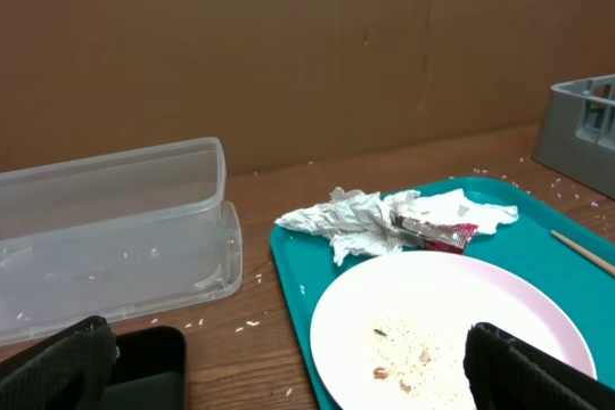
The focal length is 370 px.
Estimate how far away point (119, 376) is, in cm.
28.4
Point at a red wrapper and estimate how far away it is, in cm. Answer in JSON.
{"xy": [447, 238], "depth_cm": 34.1}
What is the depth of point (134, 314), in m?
0.35
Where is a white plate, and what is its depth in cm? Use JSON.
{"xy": [447, 285], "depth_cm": 32.1}
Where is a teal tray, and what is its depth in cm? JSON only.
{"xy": [604, 306], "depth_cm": 29.6}
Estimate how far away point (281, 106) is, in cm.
57.5
